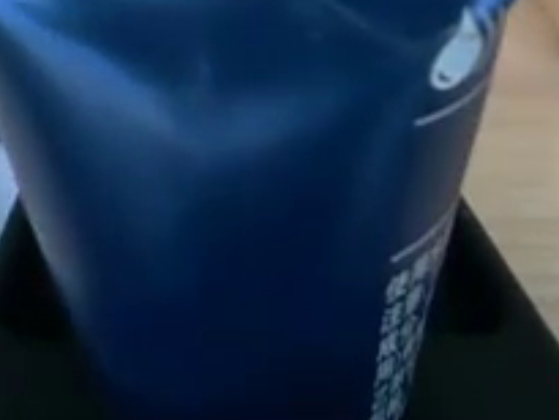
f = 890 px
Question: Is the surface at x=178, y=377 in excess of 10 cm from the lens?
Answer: no

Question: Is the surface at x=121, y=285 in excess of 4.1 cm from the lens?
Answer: yes

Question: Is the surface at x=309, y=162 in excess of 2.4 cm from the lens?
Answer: yes

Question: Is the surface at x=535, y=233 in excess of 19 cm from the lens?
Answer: yes

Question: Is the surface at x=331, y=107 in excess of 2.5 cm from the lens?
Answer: yes

